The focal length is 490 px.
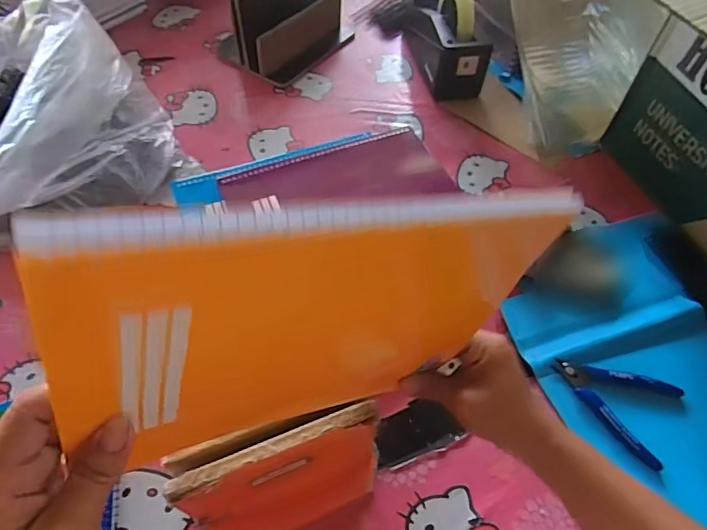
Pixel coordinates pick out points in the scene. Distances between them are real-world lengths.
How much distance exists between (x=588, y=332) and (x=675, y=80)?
0.32 meters

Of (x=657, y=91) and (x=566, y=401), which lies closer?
(x=566, y=401)

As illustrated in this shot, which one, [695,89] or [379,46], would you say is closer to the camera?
[695,89]

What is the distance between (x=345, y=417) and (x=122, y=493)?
217 millimetres

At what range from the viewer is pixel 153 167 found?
60.1cm

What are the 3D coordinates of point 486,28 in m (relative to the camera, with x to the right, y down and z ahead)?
(0.233, -0.415, 0.850)

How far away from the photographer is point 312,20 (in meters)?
0.80

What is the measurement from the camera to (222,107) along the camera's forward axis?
728 mm

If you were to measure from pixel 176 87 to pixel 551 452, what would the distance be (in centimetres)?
69.9

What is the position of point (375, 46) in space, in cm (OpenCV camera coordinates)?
(3.8, -38.3, 85.3)

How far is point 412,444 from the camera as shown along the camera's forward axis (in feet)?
1.54

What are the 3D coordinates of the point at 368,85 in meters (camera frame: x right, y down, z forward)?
(0.024, -0.285, 0.775)

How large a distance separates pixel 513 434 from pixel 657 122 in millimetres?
477

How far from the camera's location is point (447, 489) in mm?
445

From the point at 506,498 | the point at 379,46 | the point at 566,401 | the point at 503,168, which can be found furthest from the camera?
the point at 379,46

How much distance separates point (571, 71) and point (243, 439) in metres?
0.71

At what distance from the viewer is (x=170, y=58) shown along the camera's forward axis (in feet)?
2.57

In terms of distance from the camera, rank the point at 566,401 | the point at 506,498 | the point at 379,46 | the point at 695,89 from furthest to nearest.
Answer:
the point at 379,46, the point at 695,89, the point at 566,401, the point at 506,498

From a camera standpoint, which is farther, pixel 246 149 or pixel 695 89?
pixel 246 149

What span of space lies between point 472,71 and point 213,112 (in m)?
0.39

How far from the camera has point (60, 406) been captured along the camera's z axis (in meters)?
0.22

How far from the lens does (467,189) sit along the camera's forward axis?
658mm

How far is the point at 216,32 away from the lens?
0.82 meters
